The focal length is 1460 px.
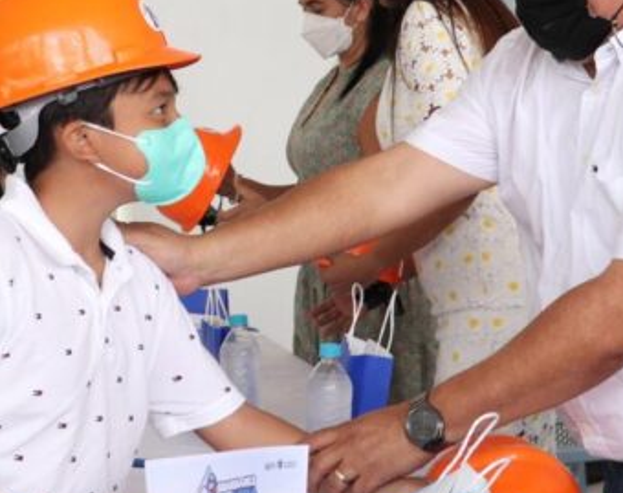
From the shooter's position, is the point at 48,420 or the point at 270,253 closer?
the point at 48,420

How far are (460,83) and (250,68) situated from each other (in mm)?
3296

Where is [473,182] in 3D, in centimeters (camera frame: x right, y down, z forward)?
(25, -10, 223)

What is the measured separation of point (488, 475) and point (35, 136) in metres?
0.64

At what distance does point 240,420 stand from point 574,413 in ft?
1.43

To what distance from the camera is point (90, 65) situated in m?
1.64

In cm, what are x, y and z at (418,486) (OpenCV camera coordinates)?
(14, 31, 187)

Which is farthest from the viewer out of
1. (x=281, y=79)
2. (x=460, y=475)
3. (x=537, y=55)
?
(x=281, y=79)

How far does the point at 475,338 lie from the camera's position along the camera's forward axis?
2.88 meters

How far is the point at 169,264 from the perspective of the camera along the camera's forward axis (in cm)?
217

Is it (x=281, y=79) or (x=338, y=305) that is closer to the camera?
(x=338, y=305)

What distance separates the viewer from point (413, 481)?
189cm

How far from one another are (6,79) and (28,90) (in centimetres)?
3

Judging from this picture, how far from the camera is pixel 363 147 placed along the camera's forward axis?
320 cm

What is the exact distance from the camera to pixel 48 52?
1.63 metres

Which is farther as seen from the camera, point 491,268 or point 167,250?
point 491,268

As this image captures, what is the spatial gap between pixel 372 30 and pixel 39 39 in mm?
1798

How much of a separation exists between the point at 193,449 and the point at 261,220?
465 millimetres

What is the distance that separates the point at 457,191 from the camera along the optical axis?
225cm

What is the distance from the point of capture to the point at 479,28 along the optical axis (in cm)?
284

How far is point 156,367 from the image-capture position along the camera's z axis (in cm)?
180

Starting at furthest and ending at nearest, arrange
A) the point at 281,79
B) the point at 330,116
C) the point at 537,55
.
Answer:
the point at 281,79, the point at 330,116, the point at 537,55

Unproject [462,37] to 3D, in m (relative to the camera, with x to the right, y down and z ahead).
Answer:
(0.29, -0.40, 2.80)
